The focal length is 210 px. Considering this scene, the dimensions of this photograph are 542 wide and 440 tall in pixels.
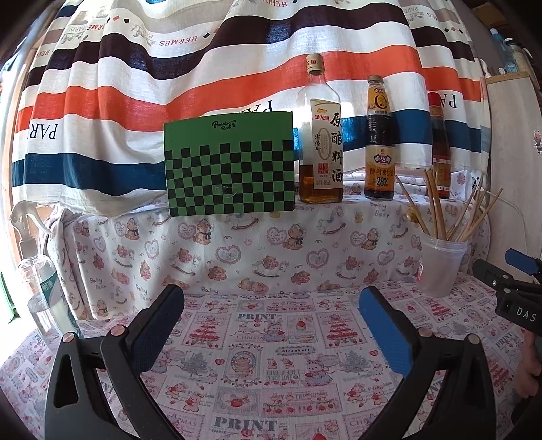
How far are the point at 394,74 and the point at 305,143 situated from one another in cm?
24.5

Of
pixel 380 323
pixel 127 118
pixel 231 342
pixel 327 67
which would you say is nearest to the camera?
pixel 380 323

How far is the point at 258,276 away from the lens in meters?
0.317

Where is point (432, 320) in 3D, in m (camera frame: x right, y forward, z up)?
(0.237, 0.210, -0.137)

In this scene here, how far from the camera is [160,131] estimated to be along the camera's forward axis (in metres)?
0.301

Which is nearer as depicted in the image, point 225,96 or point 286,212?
point 286,212

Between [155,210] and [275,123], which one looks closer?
[275,123]

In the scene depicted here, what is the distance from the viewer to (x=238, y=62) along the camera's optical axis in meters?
0.279

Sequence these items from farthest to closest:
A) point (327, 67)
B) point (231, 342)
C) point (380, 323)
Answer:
point (327, 67) → point (231, 342) → point (380, 323)

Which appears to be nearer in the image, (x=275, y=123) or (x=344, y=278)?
(x=275, y=123)

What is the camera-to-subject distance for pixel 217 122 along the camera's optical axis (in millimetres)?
234

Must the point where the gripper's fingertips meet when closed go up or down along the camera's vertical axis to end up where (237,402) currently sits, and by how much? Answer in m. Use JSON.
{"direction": "down", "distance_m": 0.128}

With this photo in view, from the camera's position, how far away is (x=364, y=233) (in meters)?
0.312

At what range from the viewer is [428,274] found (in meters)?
0.269

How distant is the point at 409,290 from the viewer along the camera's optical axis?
0.977 feet

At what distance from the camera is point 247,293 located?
332mm

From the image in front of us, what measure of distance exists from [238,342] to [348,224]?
231 millimetres

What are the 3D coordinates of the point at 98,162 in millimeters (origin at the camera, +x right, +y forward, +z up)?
(-308, 266, 114)

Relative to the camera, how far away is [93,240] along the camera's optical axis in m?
0.293

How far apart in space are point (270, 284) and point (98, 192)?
1.117 ft

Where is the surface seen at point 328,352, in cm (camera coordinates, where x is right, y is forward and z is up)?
(6.7, 20.0, -14.5)

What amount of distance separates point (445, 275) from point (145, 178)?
1.744 feet

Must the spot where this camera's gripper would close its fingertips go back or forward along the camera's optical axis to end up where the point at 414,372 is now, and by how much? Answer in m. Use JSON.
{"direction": "back", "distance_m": 0.089}

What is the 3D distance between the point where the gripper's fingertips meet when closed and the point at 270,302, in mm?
198

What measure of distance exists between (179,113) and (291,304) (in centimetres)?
36.7

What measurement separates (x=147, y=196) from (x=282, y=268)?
269 mm

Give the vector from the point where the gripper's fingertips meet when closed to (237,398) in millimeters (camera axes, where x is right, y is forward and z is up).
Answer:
(-30, 13, -127)
